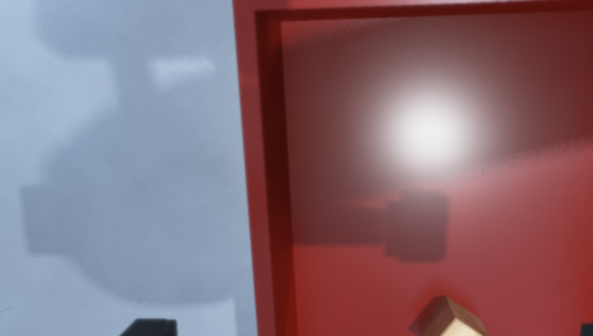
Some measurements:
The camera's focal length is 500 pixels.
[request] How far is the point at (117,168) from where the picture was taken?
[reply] 0.225 meters
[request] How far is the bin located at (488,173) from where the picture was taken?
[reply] 0.206 meters
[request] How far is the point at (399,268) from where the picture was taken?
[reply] 0.219 meters
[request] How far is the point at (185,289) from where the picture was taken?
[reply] 0.236 meters
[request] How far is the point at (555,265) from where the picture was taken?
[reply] 0.213 meters
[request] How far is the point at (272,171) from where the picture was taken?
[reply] 0.161 meters
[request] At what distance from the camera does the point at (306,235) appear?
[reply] 0.219 meters
